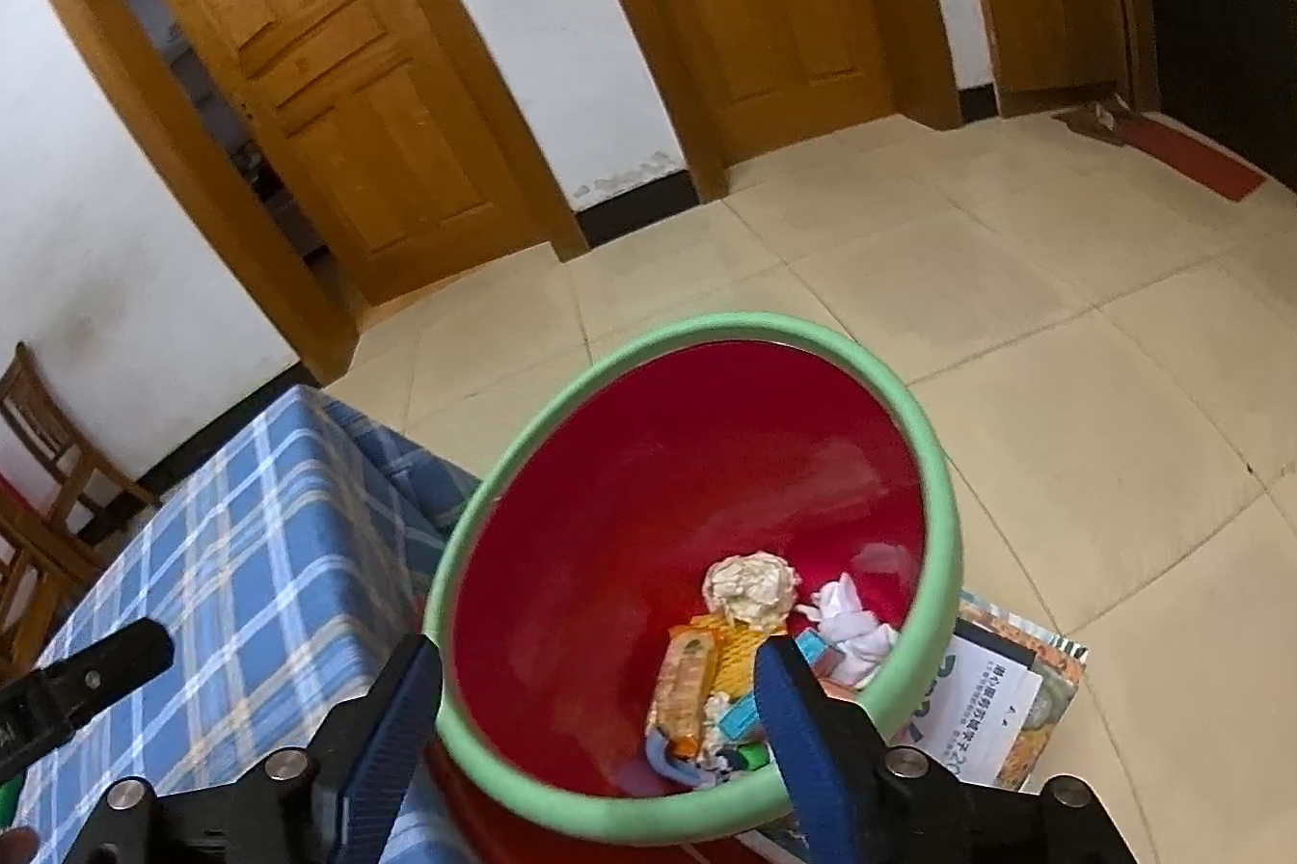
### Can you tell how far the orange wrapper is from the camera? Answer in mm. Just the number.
407

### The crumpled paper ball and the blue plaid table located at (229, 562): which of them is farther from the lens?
crumpled paper ball

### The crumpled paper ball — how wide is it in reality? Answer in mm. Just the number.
70

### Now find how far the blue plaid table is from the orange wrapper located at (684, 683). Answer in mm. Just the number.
316

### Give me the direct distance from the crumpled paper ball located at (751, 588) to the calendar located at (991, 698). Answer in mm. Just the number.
199

